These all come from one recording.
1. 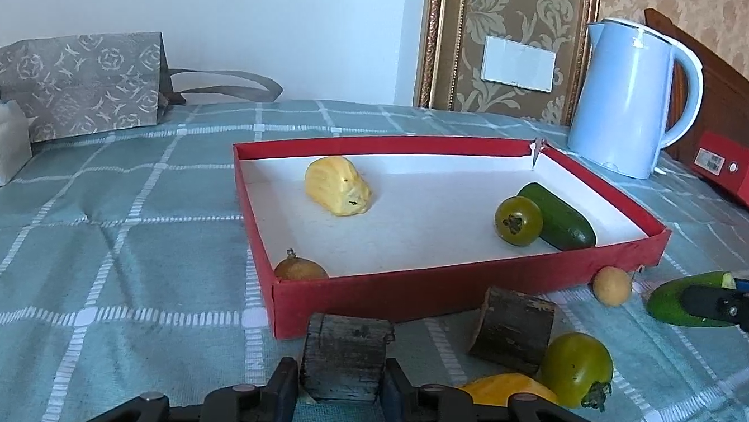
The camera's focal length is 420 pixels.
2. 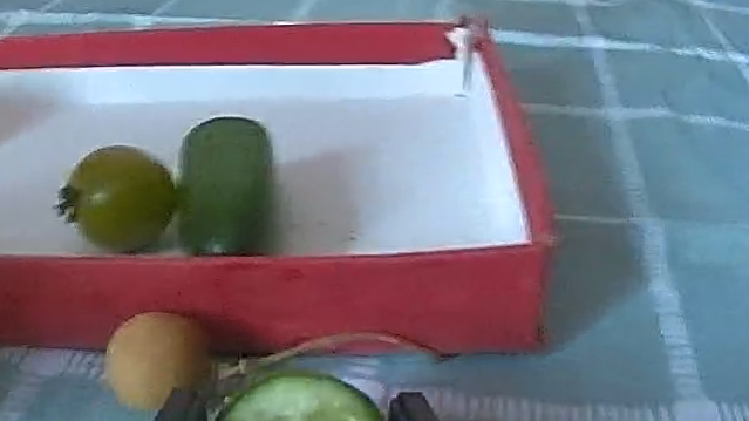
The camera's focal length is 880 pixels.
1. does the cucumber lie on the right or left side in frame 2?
left
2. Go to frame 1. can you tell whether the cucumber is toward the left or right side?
right
